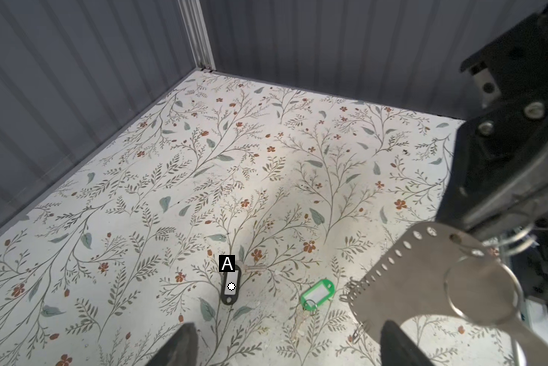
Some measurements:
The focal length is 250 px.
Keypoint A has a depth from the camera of 13 inches.
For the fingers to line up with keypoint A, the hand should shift 3 inches to the left.
